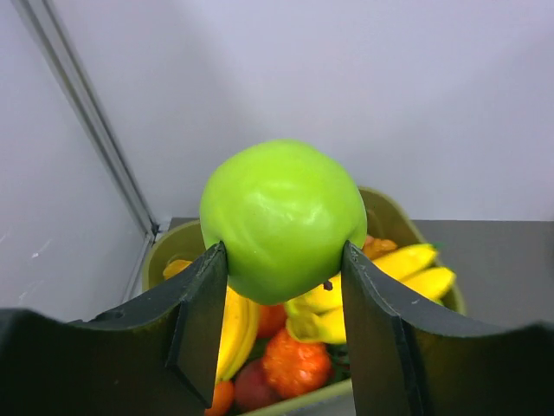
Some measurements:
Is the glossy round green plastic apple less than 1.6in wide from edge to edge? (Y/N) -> N
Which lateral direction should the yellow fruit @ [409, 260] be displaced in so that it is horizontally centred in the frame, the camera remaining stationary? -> left
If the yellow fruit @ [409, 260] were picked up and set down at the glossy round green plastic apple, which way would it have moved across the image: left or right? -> left
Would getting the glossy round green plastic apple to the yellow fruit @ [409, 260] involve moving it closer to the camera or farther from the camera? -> farther
